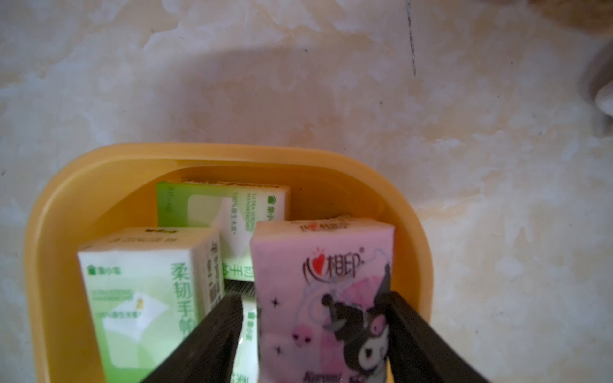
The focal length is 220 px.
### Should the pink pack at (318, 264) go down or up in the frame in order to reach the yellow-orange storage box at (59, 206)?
up

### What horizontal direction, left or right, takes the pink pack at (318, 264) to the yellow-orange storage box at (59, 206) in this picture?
left

